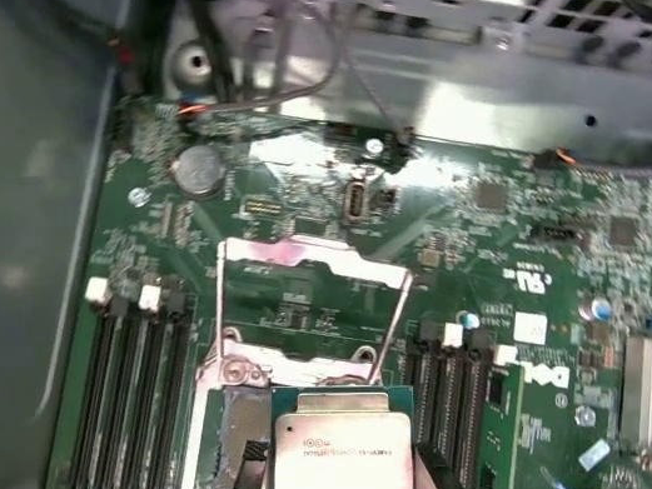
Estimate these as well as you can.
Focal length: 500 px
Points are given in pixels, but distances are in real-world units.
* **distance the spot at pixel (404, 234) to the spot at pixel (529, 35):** 11.6 centimetres
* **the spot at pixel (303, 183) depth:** 20.9 centimetres
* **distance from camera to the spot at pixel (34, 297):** 17.0 centimetres
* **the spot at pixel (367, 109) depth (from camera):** 22.8 centimetres
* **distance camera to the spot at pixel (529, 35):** 23.5 centimetres
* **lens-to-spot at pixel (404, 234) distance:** 20.8 centimetres
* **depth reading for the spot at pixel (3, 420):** 16.1 centimetres
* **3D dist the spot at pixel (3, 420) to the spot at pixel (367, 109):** 18.8 centimetres
